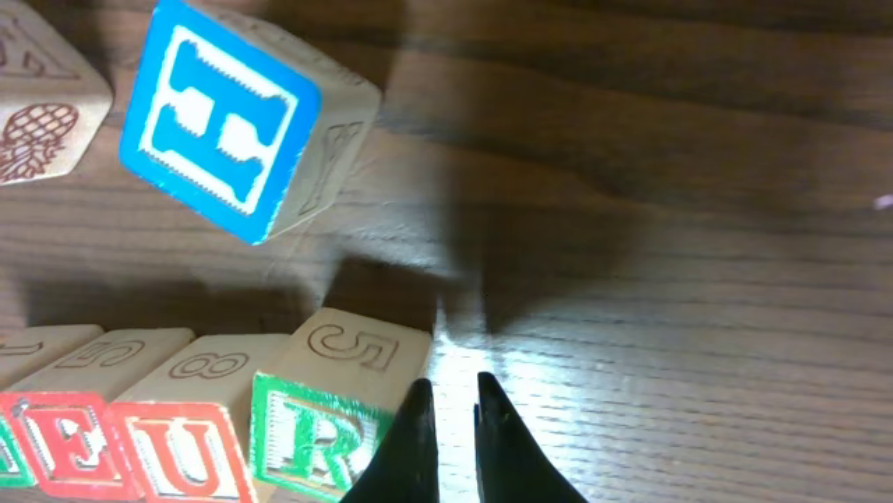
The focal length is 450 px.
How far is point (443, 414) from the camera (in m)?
0.119
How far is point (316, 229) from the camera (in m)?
0.109
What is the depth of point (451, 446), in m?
0.121
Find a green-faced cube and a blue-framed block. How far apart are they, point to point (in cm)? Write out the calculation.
Green-faced cube: pixel (329, 389), depth ≈ 8.8 cm
Blue-framed block: pixel (225, 105), depth ≈ 7.1 cm
Gap in the image plane ≈ 5.1 cm
Depth gap = 8.8 − 7.1 = 1.7 cm
Straight-line distance = √(gap in the image plane² + depth gap²) = √(5.1² + 1.7²) = 5.4 cm
